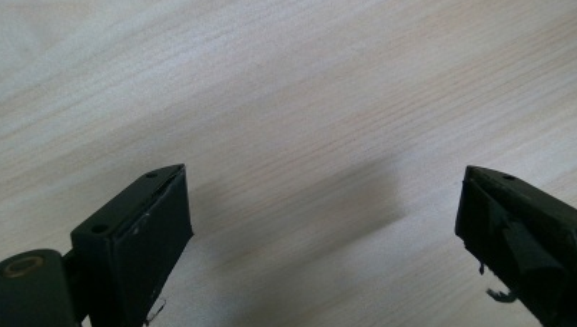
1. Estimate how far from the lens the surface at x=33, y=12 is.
approximately 10.6 centimeters
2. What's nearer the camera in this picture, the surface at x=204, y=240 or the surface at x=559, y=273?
the surface at x=559, y=273
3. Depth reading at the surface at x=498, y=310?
approximately 12.3 centimeters
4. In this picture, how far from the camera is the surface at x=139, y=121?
approximately 11.0 centimeters
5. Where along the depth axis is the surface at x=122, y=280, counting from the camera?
approximately 6.2 centimeters
